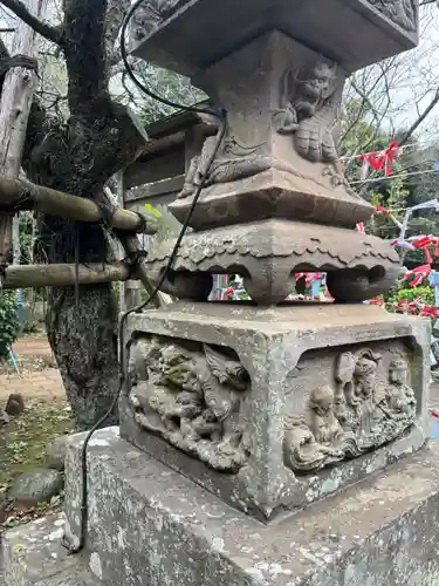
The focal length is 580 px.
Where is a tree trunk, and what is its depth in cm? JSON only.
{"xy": [83, 244], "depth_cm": 267.8}
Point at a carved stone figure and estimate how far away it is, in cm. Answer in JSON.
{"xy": [191, 399], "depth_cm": 137.1}
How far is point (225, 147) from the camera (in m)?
1.542
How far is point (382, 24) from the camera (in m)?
1.394
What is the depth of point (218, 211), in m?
1.476
